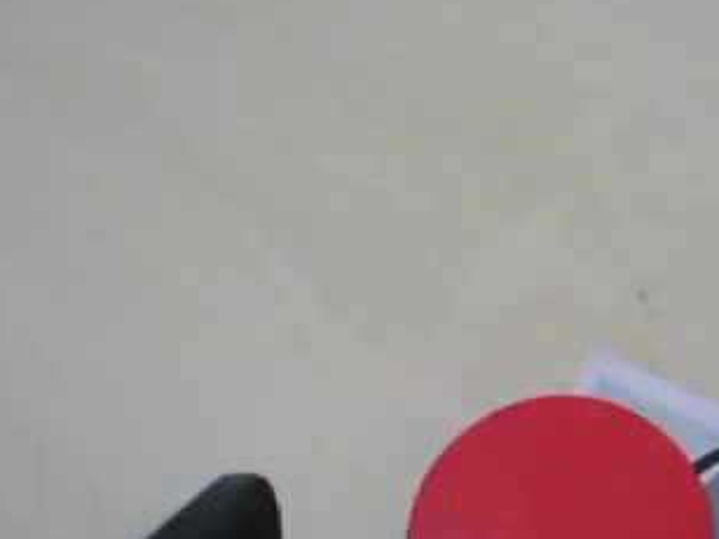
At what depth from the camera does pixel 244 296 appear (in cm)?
22.4

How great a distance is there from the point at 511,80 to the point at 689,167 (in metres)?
0.043

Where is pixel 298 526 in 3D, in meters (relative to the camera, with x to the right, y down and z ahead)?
(-0.010, 0.043, 0.195)

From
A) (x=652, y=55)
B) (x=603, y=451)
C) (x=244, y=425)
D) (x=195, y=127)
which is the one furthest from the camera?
(x=195, y=127)

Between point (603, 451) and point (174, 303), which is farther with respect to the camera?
point (174, 303)

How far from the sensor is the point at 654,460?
5.02 inches

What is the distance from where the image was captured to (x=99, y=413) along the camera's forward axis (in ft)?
0.716

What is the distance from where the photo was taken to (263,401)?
210 millimetres

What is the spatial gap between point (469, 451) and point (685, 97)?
115mm

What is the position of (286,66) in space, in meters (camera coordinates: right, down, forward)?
(-0.015, -0.044, 0.254)

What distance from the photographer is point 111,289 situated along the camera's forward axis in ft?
0.765

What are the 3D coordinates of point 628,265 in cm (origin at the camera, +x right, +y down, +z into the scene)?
(4.9, -0.1, 20.5)

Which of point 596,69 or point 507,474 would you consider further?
point 596,69

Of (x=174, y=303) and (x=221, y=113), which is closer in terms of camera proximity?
(x=174, y=303)

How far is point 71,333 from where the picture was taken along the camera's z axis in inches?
9.04

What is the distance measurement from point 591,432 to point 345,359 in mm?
84

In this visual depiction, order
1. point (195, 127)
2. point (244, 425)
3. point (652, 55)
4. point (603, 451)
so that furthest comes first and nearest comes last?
point (195, 127), point (652, 55), point (244, 425), point (603, 451)

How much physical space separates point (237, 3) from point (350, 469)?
0.398ft

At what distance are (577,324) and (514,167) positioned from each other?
3.8cm

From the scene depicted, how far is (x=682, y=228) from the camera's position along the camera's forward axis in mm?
206

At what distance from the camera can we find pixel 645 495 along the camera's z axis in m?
0.125

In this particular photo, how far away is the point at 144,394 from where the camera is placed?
0.218 meters
